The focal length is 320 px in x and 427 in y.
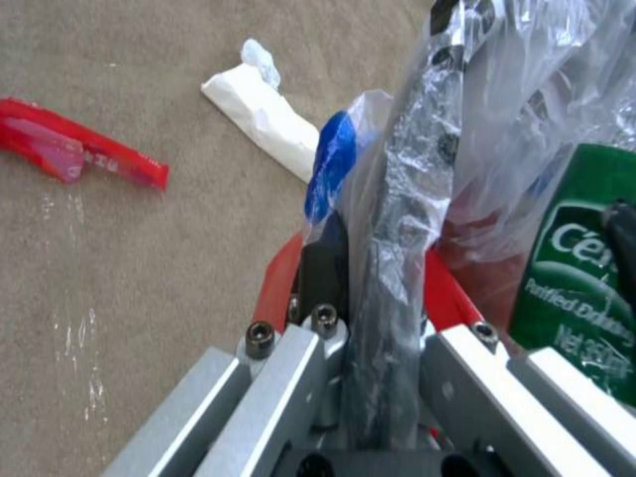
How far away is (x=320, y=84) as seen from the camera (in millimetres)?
805

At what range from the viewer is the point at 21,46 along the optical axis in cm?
44.7

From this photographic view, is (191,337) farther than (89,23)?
No

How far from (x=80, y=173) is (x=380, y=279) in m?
0.48

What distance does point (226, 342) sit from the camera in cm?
47.5

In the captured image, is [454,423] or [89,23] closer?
[454,423]

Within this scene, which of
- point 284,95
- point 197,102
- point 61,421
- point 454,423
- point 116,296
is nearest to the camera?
point 454,423

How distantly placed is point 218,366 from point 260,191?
522 millimetres

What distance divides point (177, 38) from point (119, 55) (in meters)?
0.11

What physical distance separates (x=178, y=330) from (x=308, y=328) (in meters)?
0.40

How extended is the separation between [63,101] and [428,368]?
55.9cm

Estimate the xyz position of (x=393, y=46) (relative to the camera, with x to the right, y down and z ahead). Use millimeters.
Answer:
(259, -485, 1102)

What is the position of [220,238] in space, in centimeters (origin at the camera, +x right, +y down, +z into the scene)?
(-15.5, 0.3, 52.0)

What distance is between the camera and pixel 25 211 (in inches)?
15.35

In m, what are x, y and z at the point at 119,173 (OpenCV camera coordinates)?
(-0.280, -0.067, 0.456)

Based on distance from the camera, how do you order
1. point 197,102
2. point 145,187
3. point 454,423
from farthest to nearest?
1. point 197,102
2. point 145,187
3. point 454,423

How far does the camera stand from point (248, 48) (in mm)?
636

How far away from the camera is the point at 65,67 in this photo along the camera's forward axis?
470 millimetres

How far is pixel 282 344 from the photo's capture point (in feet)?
0.29

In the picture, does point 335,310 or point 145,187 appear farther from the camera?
point 145,187

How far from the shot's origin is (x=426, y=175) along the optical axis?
3.96 inches

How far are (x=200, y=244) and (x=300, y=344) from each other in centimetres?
44.6

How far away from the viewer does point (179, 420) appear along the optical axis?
71 mm
